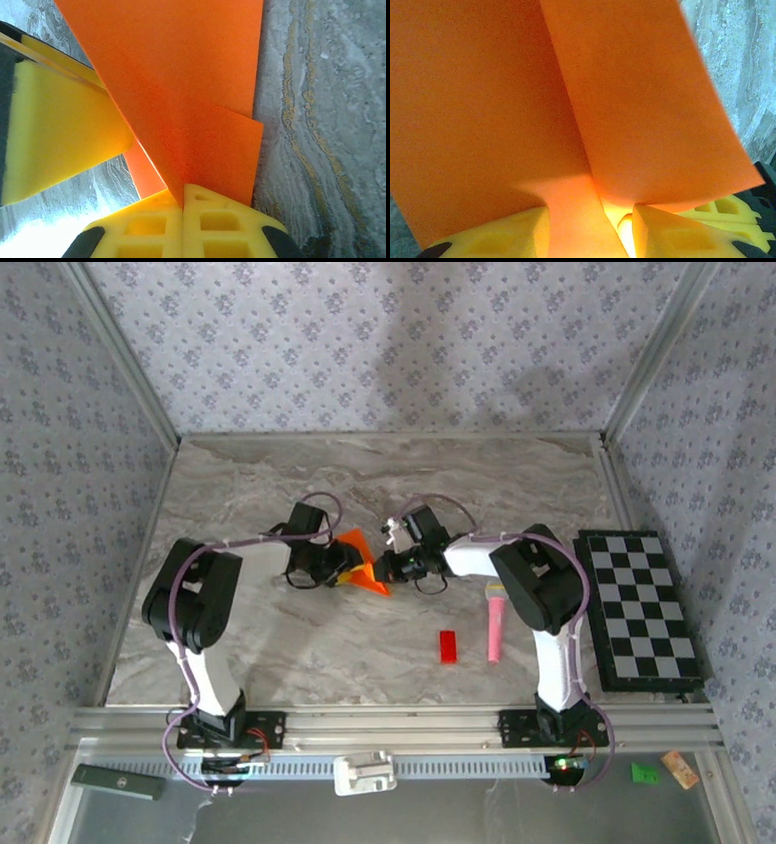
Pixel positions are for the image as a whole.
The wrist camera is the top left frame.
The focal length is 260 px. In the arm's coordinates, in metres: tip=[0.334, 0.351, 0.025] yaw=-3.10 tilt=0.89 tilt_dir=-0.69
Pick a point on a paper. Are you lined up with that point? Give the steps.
Paper: at (180, 42)
Spot straight below the gripper: (194, 194)
Gap right in the picture ≈ 0.009 m (measured parallel to the ground, though from here the point appears left of the landing spot)
Gap up in the picture ≈ 0.054 m
Picture right, in the arm's axes = (cos(yaw), sin(yaw)) = (cos(-3.10), sin(-3.10)) = (-0.999, -0.042)
Picture up, in the arm's axes = (-sin(yaw), cos(yaw)) = (0.042, -0.999)
Move = gap right * picture right + gap up * picture up = 0.009 * (-0.999, -0.042) + 0.054 * (0.042, -0.999) = (-0.007, -0.054) m
Goal = tip + move = (0.334, 0.351) + (-0.007, -0.054) = (0.327, 0.297) m
Length of the move = sqrt((-0.007)^2 + (-0.054)^2) = 0.054 m
Lined up (within 0.02 m)? 0.054 >= 0.02, so no
